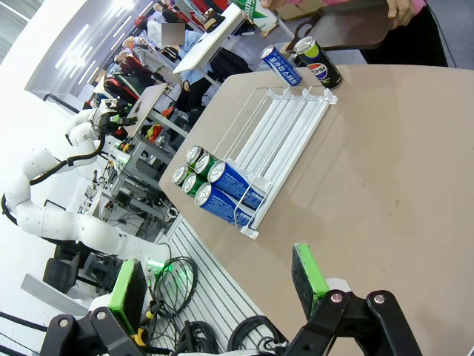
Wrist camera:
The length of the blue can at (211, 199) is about 128 mm.
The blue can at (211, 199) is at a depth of 522 mm.
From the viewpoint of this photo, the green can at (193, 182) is 568 mm away.
